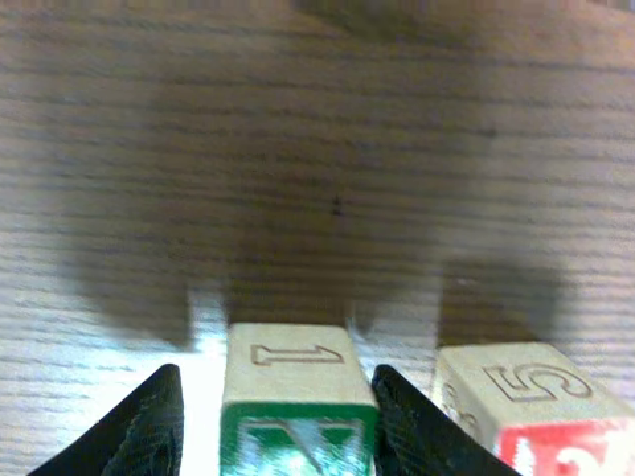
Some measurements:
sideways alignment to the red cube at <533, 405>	Right by 5.4 centimetres
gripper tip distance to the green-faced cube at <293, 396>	2.0 centimetres
